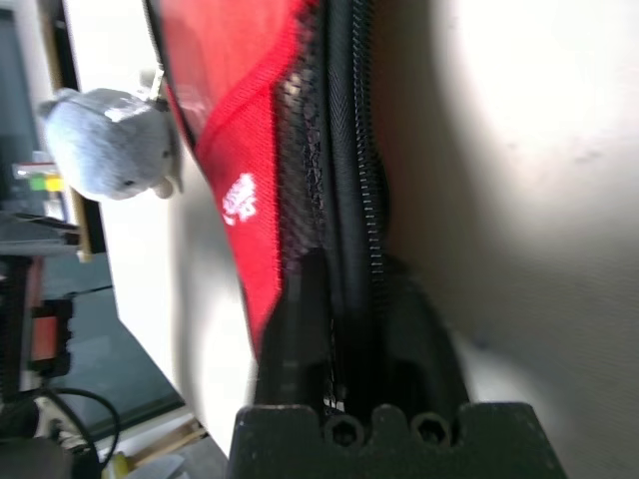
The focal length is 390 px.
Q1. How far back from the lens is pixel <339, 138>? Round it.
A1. approximately 4 inches

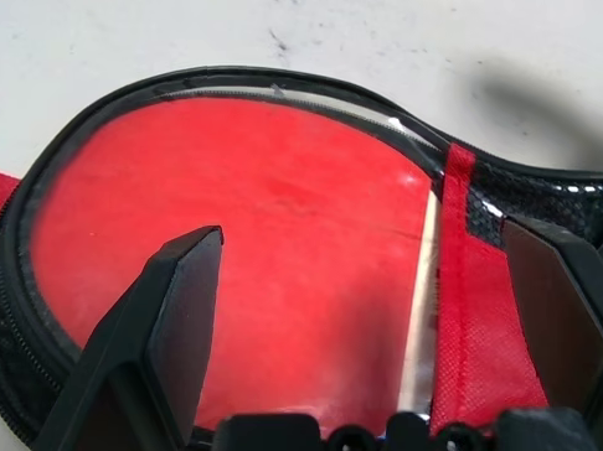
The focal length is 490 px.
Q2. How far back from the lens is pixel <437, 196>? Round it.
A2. approximately 9 inches

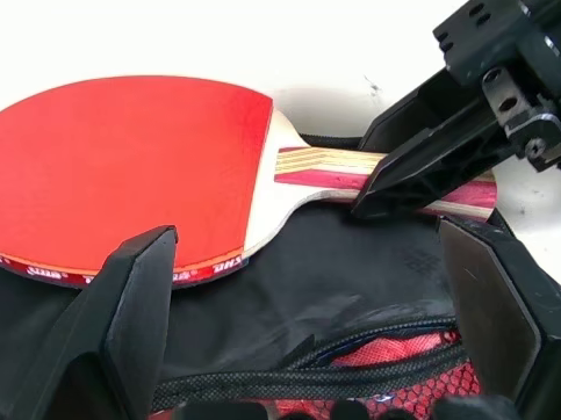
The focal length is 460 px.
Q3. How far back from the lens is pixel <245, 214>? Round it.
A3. approximately 8 inches

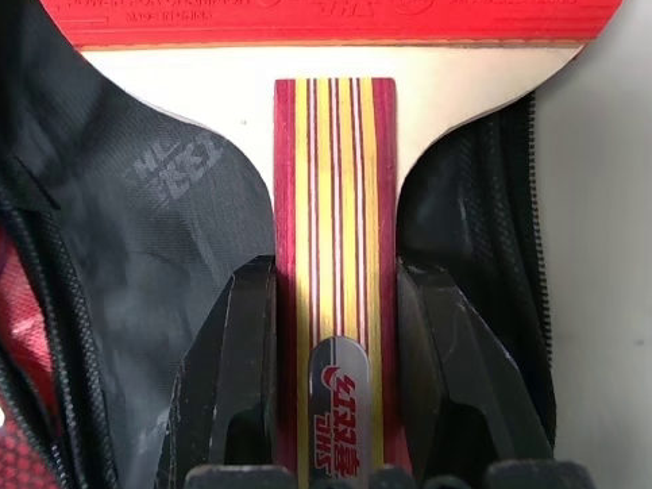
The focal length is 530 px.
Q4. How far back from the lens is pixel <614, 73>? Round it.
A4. approximately 5 inches

